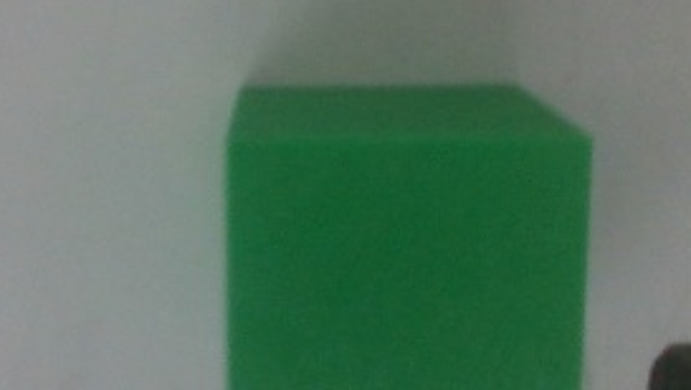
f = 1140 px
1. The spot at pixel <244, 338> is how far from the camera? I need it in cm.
I'd say 15.6 centimeters.
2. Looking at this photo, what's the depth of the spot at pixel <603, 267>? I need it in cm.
It's about 20.9 centimeters away.
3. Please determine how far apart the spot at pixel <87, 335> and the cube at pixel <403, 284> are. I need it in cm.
That's roughly 7.4 centimeters.
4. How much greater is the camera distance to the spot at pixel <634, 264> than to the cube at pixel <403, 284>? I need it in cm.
Just about 5.3 centimeters.
